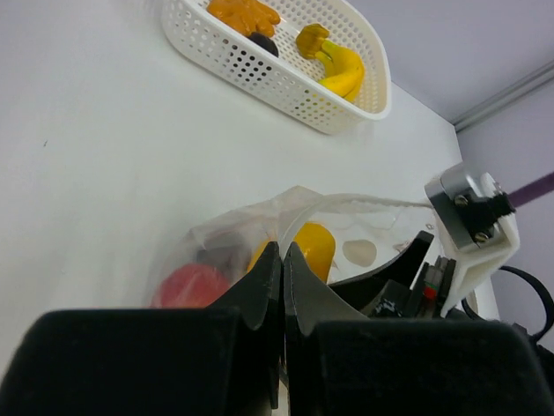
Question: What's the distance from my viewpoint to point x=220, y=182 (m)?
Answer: Roughly 0.39m

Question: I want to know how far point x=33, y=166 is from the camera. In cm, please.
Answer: Roughly 29cm

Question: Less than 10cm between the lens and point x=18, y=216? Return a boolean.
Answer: False

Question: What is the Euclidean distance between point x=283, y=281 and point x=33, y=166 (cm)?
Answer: Roughly 28cm

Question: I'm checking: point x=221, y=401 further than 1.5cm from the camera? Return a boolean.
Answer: True

